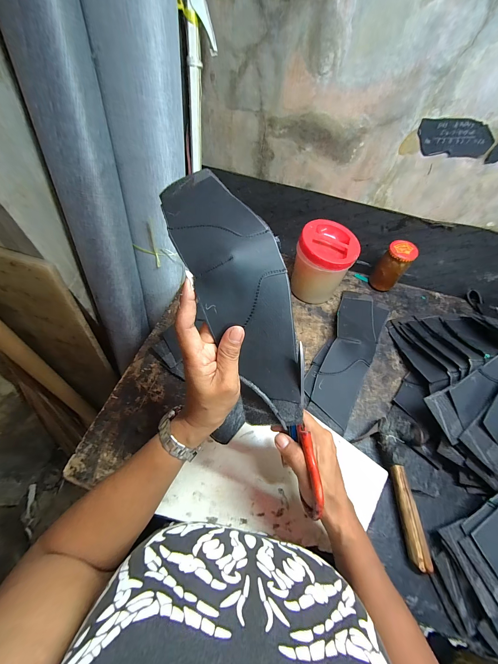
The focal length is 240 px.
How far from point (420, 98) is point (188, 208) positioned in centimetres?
45.9

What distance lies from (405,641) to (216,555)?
0.215 meters

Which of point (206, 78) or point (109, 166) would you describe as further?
point (206, 78)

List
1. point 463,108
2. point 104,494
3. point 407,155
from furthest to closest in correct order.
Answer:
point 407,155 → point 463,108 → point 104,494

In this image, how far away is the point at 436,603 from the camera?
31.8 centimetres

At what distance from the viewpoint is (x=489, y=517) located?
332 mm

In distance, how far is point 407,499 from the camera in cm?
35.8

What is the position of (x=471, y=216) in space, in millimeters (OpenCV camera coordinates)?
(468, -243, 513)

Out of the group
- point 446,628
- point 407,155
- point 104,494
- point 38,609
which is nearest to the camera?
point 38,609

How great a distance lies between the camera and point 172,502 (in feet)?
1.117

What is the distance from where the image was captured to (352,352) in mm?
477

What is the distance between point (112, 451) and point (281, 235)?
24.53 inches

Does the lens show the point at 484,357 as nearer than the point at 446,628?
No

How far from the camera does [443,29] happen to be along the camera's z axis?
34.9 cm

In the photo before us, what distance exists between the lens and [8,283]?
0.510 metres

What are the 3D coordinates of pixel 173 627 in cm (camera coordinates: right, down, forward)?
(-5.0, 19.4, 16.0)

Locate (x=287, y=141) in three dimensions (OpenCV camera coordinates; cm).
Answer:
(8.2, -40.3, 51.5)

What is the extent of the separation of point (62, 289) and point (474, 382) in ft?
2.452

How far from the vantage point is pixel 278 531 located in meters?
0.329

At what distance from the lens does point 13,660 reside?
5.90 inches

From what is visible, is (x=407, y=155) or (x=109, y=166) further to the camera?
(x=407, y=155)

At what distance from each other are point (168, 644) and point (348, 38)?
727 mm

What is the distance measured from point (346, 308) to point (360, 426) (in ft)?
0.837
